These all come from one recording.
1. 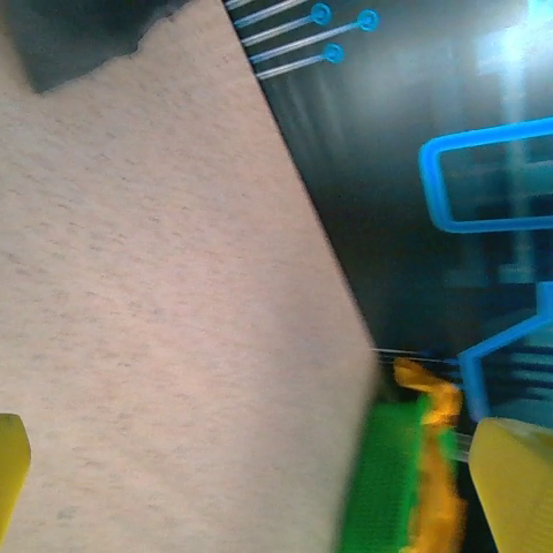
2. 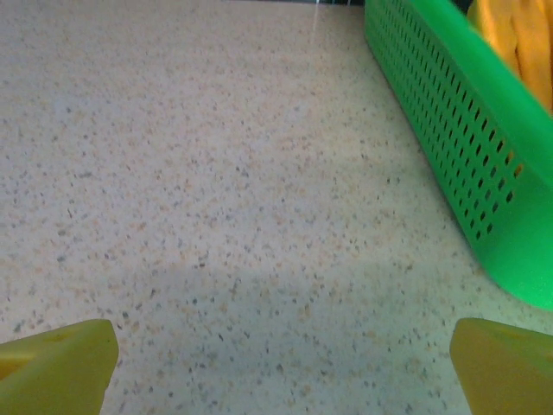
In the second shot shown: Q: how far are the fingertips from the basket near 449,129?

About 156 mm straight-line.

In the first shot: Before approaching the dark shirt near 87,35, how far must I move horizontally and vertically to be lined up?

That's 90 mm to the left and 80 mm up.

